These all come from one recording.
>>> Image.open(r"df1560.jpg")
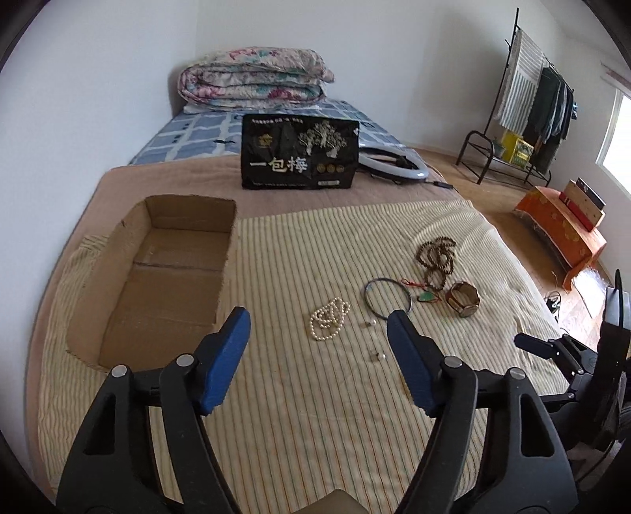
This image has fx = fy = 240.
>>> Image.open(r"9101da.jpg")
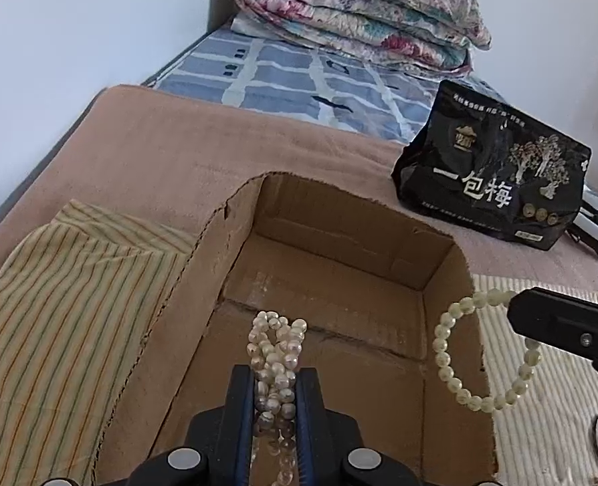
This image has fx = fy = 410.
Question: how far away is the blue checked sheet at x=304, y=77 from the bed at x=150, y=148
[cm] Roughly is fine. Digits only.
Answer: 48

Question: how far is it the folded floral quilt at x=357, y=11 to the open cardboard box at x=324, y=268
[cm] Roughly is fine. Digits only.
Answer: 95

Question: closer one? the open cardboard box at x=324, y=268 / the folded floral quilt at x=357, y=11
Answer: open cardboard box

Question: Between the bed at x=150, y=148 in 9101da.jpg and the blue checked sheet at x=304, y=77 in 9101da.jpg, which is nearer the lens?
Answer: bed

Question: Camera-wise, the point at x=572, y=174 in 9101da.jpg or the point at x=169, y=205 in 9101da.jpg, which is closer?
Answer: point at x=169, y=205 in 9101da.jpg

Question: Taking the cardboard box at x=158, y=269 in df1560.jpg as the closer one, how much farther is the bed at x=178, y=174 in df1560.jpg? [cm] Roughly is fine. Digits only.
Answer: 19

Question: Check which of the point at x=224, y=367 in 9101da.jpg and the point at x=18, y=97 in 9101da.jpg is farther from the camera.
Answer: point at x=18, y=97 in 9101da.jpg

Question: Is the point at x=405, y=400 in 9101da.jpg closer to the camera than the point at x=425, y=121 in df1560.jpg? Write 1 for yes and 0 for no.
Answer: 1

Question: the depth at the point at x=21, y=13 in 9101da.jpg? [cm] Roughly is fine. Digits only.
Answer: 26

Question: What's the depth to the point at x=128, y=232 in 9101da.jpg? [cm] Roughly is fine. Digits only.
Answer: 31

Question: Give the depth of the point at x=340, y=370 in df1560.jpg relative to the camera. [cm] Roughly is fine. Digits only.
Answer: 24

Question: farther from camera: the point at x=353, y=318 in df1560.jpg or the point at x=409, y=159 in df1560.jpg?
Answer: point at x=409, y=159 in df1560.jpg

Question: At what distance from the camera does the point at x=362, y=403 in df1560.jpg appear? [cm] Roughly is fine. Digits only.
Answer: 22

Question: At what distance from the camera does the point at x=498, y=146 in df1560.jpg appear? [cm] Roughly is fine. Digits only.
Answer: 151

